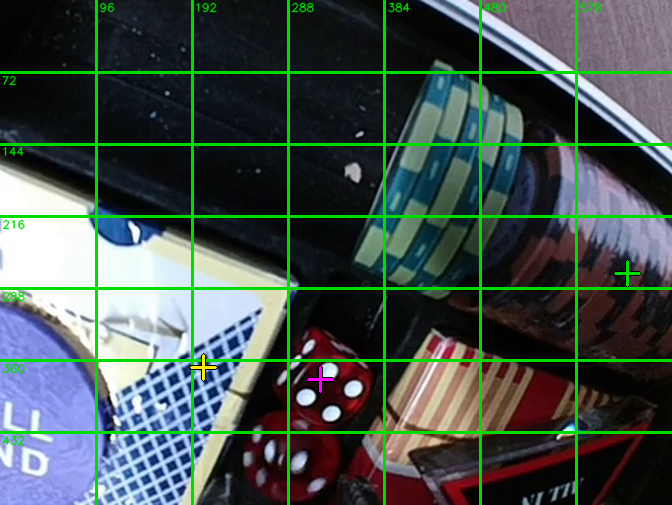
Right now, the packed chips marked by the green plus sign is 79 millimeters from the gripper tips.
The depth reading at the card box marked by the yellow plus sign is 85 millimeters.
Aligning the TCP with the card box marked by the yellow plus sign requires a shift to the left.
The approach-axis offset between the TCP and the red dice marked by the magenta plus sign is 12 millimeters.
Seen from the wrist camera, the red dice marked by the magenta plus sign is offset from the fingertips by 6 millimeters right.
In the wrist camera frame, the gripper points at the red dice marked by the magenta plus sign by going up.
